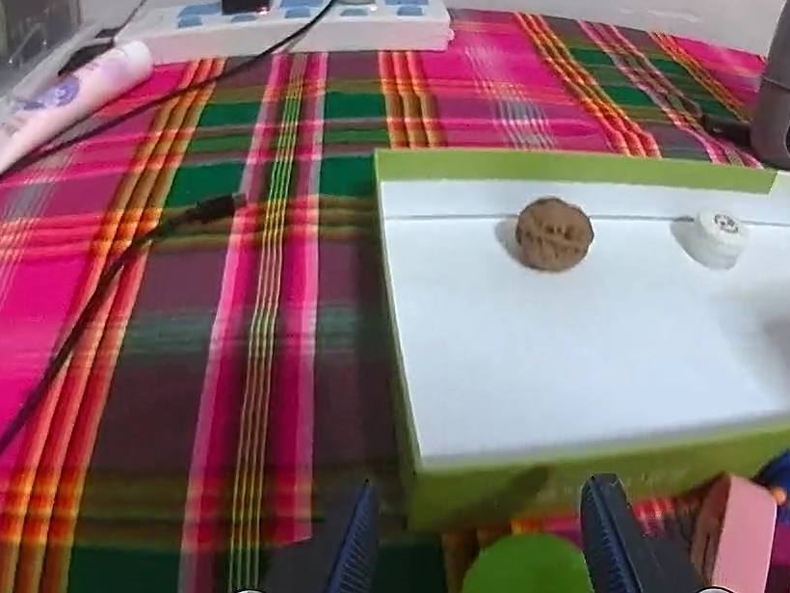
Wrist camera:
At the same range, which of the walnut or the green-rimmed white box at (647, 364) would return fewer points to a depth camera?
The walnut
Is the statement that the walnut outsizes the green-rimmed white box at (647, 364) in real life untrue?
Yes
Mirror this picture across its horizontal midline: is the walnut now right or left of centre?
Right
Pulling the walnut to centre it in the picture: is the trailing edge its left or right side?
Right
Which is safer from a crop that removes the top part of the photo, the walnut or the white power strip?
The walnut
